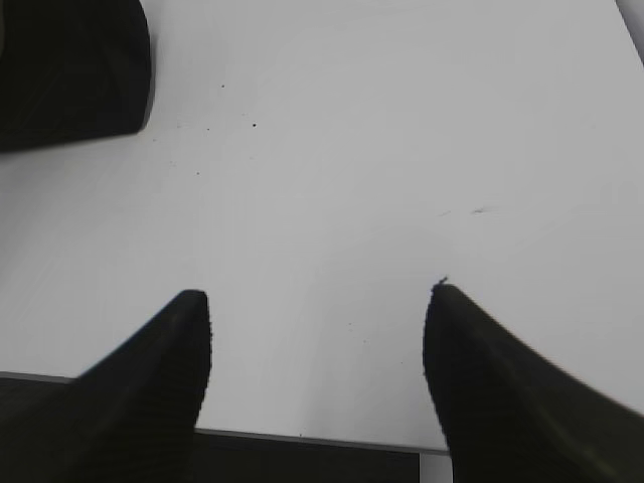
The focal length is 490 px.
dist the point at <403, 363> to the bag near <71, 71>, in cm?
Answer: 34.4cm
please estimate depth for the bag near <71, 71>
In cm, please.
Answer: 40.4cm
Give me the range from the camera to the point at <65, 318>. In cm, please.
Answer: 36.3cm
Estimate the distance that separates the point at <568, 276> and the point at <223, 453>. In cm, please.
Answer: 26.4cm
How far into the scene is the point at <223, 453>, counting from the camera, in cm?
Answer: 31.3cm
